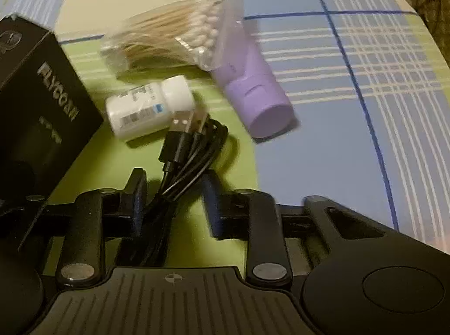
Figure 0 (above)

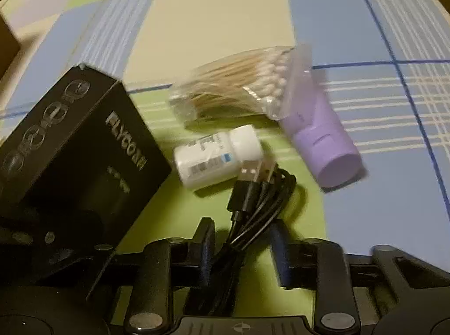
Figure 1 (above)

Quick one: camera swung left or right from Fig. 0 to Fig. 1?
left

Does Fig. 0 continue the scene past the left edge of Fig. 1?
no

